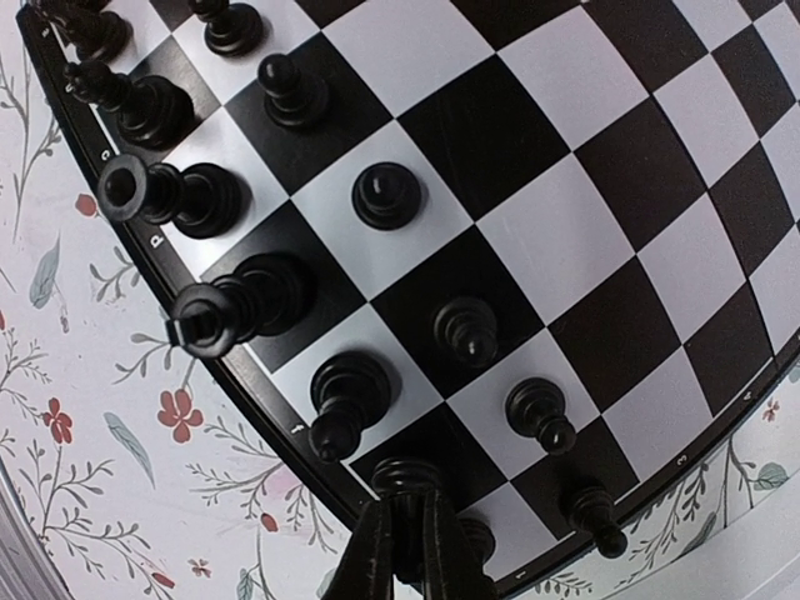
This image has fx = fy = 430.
Prompt: Forward distance along the gripper's axis, fingertips to the board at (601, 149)?
Response: 4.1 centimetres ahead.

Prompt: Move the jaws to point at the black pawn at (295, 103): how far each way?
Response: Correction is 2.5 centimetres left and 8.9 centimetres up.

Prompt: To center the board on the gripper's axis, what sideways and vertical motion is required?
Response: That's 5.0 centimetres right and 8.0 centimetres up.

Prompt: find the forward offset of the black pawn at (295, 103) from the fingertips along the gripper's axis
Response: Around 3.5 centimetres forward.

